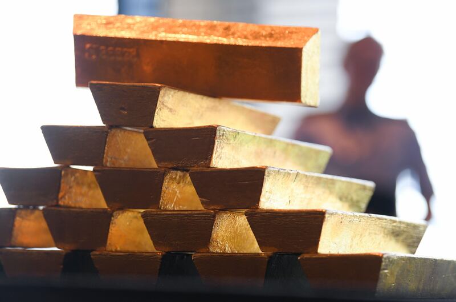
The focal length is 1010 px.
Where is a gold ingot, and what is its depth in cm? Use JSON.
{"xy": [201, 56], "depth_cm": 102.4}
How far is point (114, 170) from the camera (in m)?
0.976
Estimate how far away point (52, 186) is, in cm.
101.3
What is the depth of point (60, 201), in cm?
100.9
